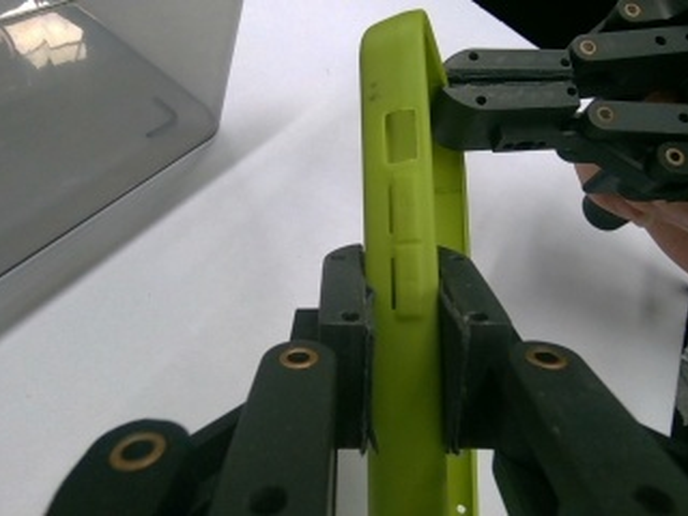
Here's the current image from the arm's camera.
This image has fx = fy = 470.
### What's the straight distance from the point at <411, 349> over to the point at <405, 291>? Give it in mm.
11 millimetres

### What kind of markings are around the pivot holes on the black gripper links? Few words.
Brass-coloured rings

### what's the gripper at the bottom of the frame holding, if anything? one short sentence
It's holding a lime green phone case between its two jaws.

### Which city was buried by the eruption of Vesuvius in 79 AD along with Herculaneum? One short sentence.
Pompeii was buried along with Herculaneum.

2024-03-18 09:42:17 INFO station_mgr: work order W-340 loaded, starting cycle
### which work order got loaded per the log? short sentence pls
The log shows work order W-340 was loaded.

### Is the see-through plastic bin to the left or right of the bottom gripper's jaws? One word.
Left

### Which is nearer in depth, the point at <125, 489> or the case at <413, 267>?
the point at <125, 489>

